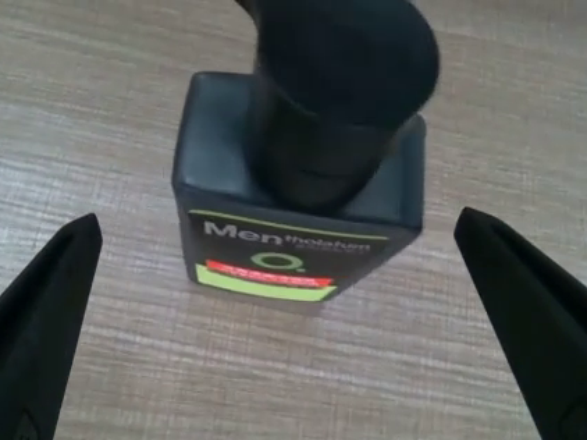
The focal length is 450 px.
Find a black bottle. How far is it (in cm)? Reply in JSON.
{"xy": [299, 174], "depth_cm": 9.4}
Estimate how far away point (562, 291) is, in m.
0.087
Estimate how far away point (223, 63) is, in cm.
22.9
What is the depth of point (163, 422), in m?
0.177
